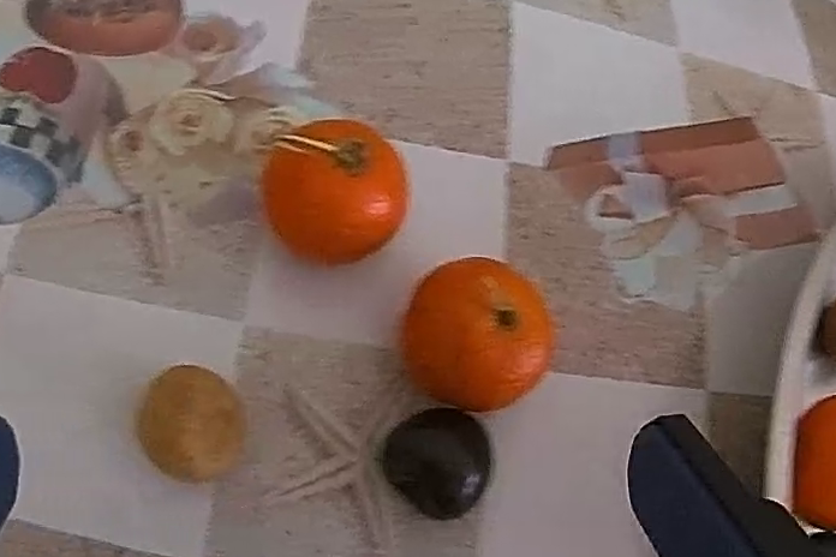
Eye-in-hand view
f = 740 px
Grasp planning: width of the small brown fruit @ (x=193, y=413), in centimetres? Approximately 2.3 cm
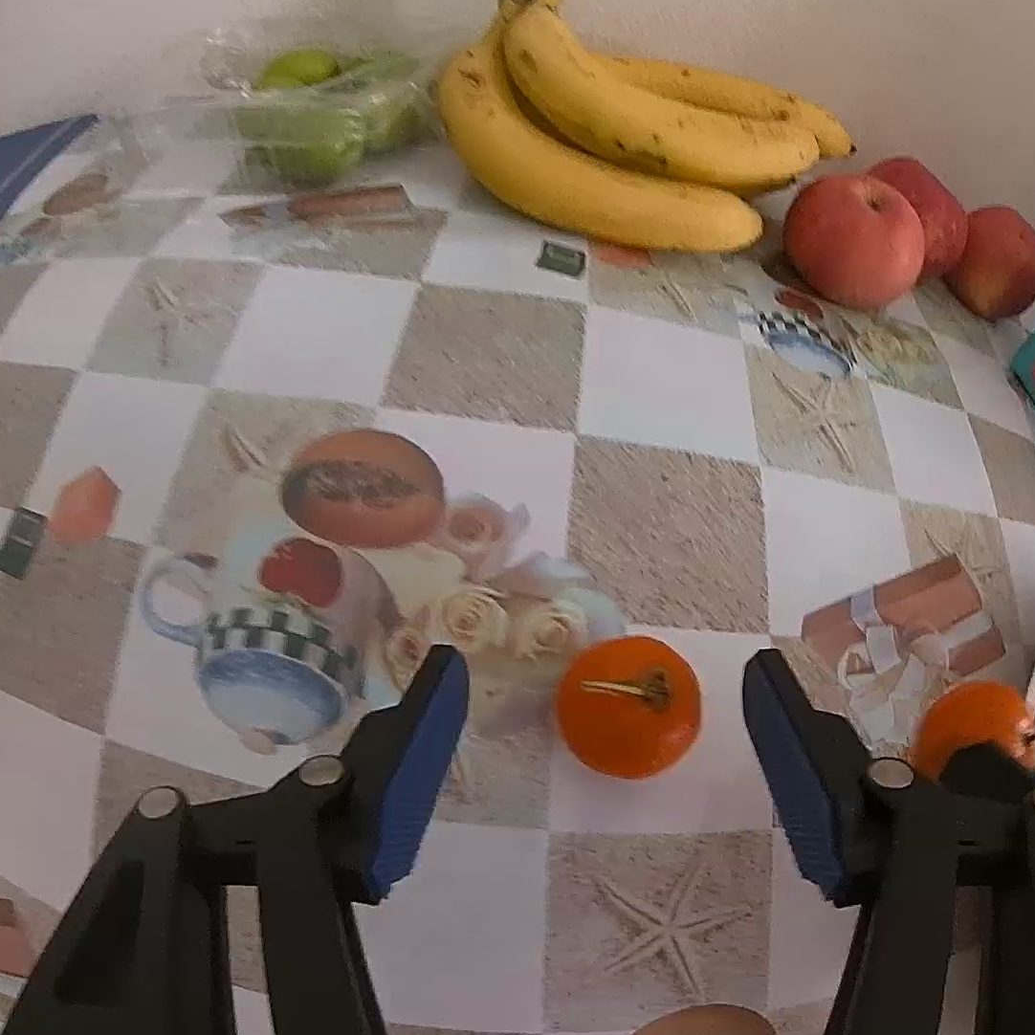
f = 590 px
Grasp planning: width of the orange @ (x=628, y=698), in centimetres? Approximately 3.5 cm
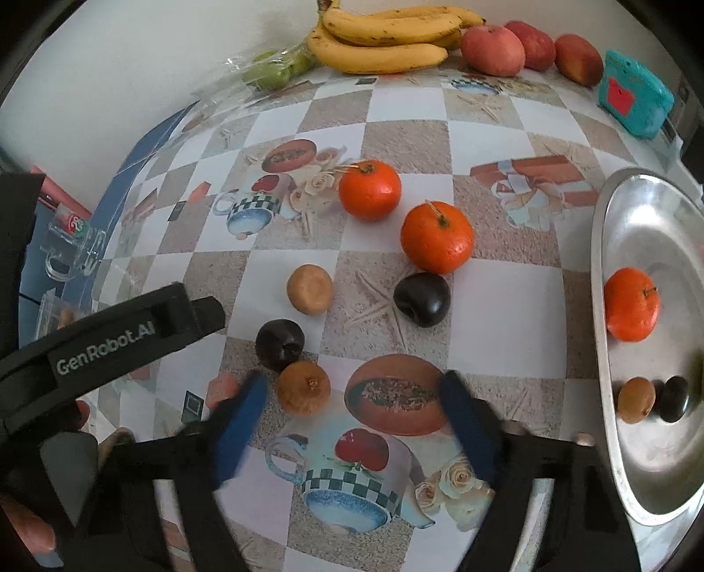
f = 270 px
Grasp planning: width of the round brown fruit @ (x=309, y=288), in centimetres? Approximately 2.3 cm
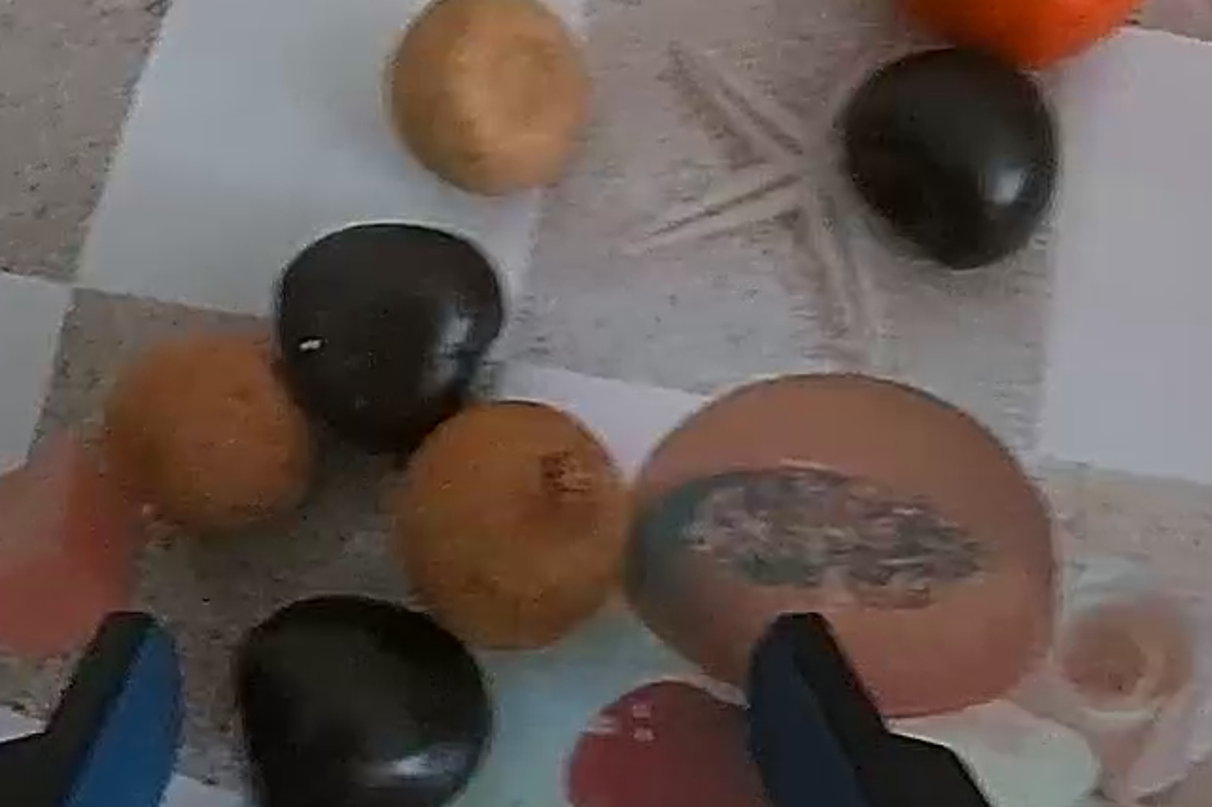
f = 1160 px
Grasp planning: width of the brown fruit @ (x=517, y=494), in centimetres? Approximately 2.4 cm
